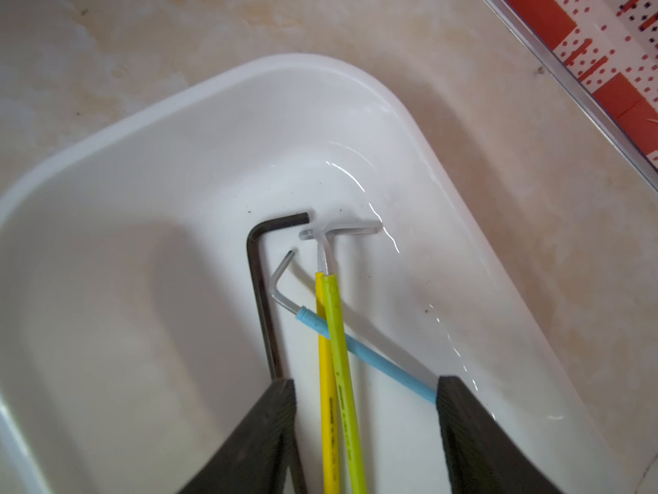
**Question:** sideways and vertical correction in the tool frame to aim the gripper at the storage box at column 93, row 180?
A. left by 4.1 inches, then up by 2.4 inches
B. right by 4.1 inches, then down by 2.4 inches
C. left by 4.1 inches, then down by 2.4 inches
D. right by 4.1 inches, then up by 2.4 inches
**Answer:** A

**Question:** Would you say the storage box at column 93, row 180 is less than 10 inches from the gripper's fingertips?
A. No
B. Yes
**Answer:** B

